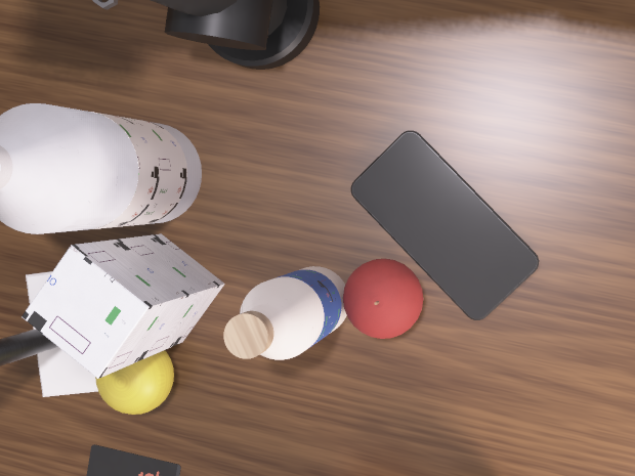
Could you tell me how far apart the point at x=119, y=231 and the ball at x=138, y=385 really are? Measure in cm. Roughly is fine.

15

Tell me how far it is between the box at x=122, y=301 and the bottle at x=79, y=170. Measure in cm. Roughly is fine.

11

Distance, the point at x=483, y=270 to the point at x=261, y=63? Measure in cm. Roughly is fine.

25

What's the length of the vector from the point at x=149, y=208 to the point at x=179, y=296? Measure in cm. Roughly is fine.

8

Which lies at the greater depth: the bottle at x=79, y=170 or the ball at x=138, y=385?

ball

